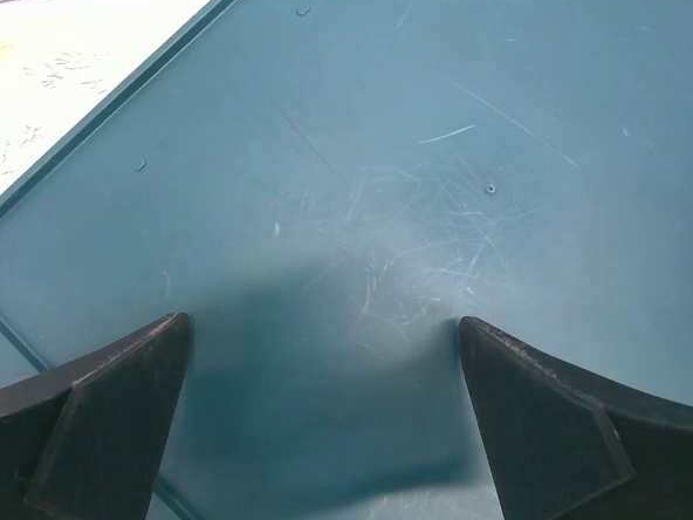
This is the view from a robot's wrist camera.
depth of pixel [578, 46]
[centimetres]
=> 16.9 cm
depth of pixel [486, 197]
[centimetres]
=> 16.1 cm
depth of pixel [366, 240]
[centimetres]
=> 15.7 cm
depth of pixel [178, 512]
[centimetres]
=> 14.3 cm
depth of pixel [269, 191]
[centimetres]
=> 15.6 cm
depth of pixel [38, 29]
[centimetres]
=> 32.0 cm
